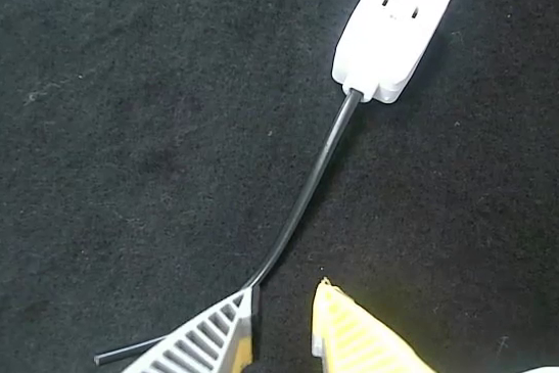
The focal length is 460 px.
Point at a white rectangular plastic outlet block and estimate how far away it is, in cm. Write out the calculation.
Location: (391, 27)
Opposite edges: (350, 17), (423, 53)
Size in the image = sqrt((423 - 350)^2 + (53 - 17)^2) = 81 px
Physical size ≈ 3.0 cm
Distance = focal length * physical size / size in the image = 460 * 3.0 / 81 = 17.0 cm
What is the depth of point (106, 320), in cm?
15.3
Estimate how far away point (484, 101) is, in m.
0.183
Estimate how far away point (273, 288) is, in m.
0.158
